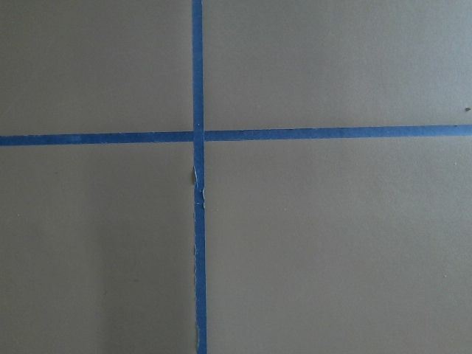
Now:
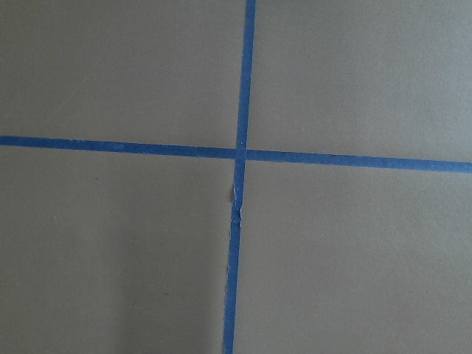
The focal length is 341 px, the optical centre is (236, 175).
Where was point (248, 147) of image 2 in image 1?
[205, 129]
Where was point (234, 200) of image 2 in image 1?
[196, 183]
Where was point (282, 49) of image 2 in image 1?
[231, 27]
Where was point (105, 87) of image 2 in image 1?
[57, 79]
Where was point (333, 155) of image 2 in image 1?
[290, 130]
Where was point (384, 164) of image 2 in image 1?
[341, 134]
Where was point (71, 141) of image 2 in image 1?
[27, 137]
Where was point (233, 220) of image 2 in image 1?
[196, 202]
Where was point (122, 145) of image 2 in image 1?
[79, 137]
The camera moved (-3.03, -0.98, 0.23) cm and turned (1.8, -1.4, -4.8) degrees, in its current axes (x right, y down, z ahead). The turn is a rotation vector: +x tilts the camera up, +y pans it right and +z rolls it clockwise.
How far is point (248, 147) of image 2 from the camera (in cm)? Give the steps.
In image 1: (205, 129)
Lens distortion: small
Corrected for the turn = (205, 129) rotated by (-1.8, 1.4, 4.8) degrees = (217, 138)
Parallax in x = 217 - 248 = -31 px
Pixels from centre = 217 - 236 = -19 px
Depth = (focal length * move right - pixels from centre * move ahead) / parallax = (341 * (-3.03) - (-19) * 0.23) / (-31) = (-1033.23 - (-4.37)) / (-31) = -1028.86 / (-31) = 33.2 cm
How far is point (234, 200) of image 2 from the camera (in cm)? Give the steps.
In image 1: (196, 183)
Lens distortion: small
Corrected for the turn = (196, 183) rotated by (-1.8, 1.4, 4.8) degrees = (203, 191)
Parallax in x = 203 - 234 = -31 px
Pixels from centre = 203 - 236 = -33 px
Depth = (focal length * move right - pixels from centre * move ahead) / parallax = (341 * (-3.03) - (-33) * 0.23) / (-31) = (-1033.23 - (-7.59)) / (-31) = -1025.64 / (-31) = 33.1 cm
